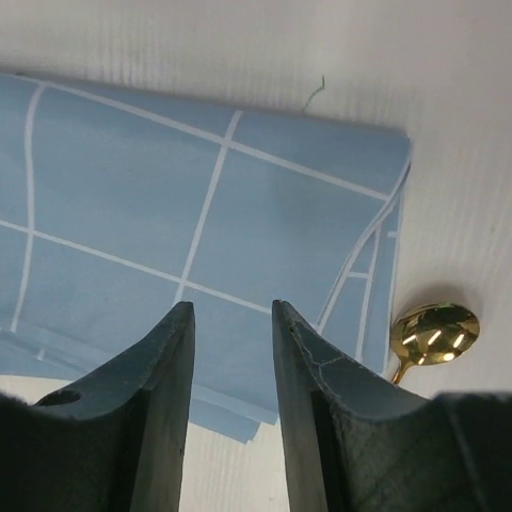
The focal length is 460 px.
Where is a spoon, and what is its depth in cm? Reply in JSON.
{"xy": [435, 331], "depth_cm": 22.3}
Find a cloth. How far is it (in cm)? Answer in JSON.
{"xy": [20, 207], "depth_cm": 23.5}
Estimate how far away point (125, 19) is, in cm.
19.6
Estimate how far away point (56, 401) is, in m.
0.072
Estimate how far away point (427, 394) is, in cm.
25.7
